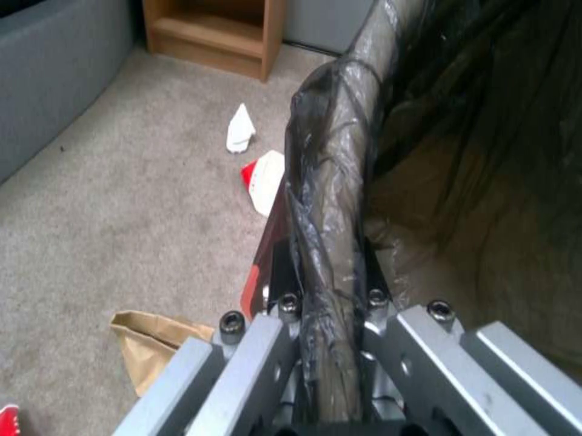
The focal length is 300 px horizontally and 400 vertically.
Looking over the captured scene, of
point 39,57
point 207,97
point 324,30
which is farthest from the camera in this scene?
point 324,30

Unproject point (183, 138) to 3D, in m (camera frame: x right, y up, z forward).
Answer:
(-0.241, 0.143, 0.679)

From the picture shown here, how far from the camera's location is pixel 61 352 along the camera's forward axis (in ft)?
1.246

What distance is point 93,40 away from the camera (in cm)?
68.5

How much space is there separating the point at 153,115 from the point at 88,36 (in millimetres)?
183

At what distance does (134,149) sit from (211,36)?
0.423 meters

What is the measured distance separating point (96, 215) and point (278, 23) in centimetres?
75.5

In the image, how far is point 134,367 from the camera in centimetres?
38.4

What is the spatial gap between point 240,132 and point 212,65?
301mm

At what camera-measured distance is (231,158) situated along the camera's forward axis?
2.210 feet

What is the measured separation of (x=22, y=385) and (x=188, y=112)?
0.528 metres

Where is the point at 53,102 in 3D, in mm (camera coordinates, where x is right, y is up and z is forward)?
(-478, 183, 600)

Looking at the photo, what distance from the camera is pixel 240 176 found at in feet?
2.081

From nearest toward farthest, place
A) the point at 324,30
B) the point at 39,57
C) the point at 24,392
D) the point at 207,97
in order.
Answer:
the point at 24,392 → the point at 39,57 → the point at 207,97 → the point at 324,30

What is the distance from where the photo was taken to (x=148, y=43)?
0.875m

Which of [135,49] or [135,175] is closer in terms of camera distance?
[135,175]

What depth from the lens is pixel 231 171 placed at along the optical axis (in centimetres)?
64.5

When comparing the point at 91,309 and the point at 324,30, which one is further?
the point at 324,30

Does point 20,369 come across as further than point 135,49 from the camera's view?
No

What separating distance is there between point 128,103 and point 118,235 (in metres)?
0.337

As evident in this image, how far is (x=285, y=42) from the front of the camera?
3.754 feet

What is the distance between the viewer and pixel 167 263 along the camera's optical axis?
0.485m

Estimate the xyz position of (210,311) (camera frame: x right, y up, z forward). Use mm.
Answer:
(-123, -103, 460)
